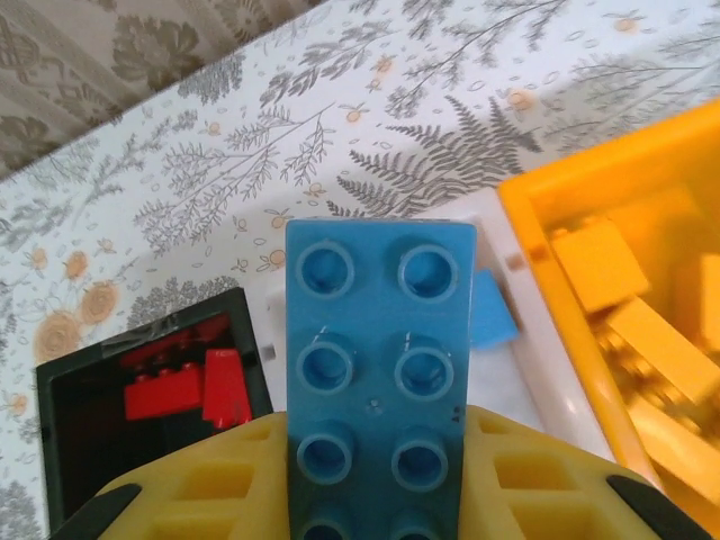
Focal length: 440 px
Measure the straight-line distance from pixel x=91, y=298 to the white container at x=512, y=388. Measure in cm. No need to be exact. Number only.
29
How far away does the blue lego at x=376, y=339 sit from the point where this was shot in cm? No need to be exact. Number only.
7
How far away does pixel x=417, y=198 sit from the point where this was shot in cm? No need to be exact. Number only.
28
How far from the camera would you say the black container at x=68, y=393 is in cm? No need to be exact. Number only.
22
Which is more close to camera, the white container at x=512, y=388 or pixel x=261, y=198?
white container at x=512, y=388
